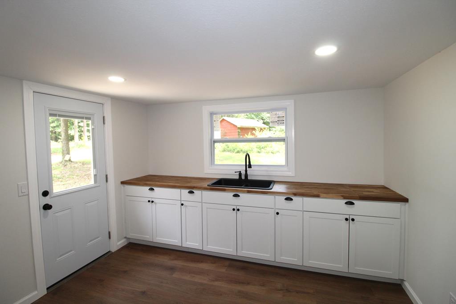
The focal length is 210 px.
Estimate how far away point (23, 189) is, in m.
2.096
